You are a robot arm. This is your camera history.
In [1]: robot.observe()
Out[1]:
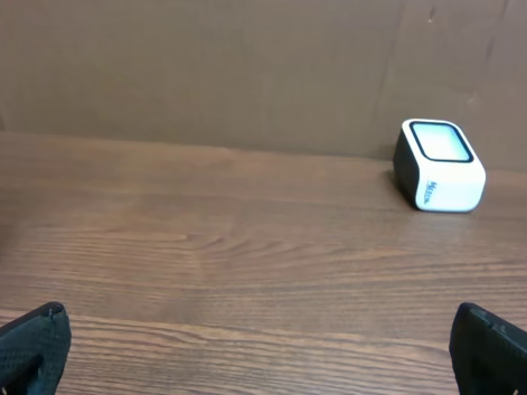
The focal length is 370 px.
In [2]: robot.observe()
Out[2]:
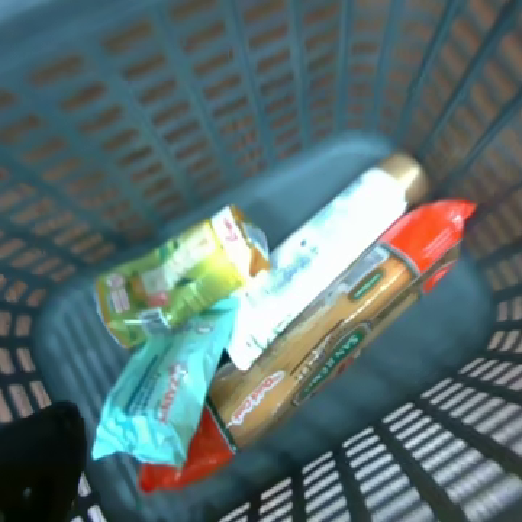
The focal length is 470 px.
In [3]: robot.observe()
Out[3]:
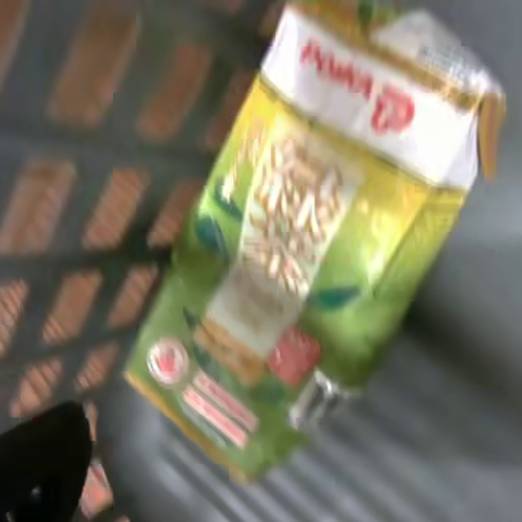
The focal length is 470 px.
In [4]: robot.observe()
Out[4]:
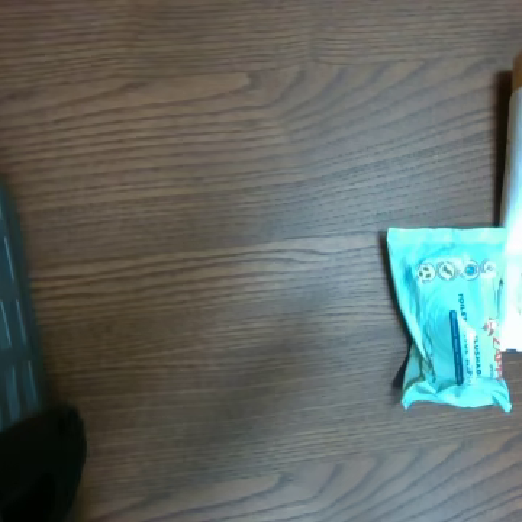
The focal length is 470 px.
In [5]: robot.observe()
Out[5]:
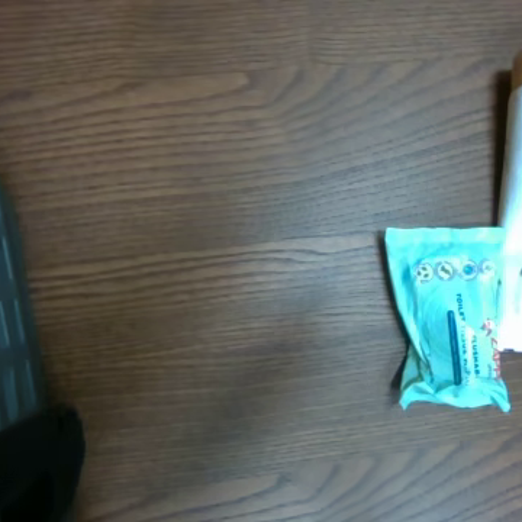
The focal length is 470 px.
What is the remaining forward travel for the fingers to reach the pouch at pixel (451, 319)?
19.9 centimeters

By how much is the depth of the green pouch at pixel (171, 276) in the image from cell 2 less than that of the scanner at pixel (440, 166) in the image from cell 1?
9.6 centimeters

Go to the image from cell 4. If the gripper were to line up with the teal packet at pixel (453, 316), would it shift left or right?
right

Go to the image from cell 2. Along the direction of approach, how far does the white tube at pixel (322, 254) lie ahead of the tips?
26.6 centimeters

